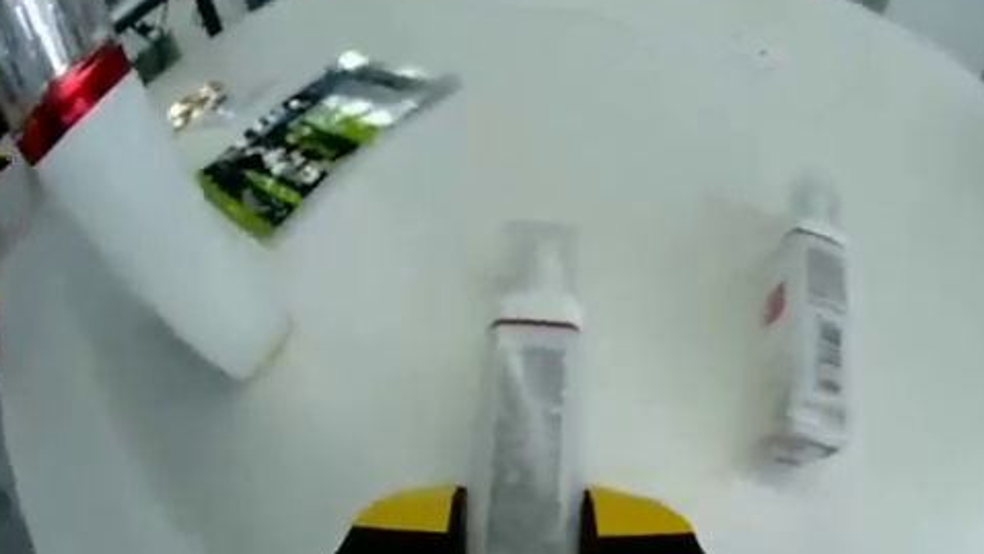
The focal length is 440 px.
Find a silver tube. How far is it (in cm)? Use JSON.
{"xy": [528, 454], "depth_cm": 10.1}
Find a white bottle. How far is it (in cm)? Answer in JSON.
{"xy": [805, 340], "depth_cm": 11.9}
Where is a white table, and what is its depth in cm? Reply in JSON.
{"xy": [665, 83], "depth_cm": 25.8}
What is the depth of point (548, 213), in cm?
19.0
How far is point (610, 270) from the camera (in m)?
0.172
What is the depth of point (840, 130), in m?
0.236
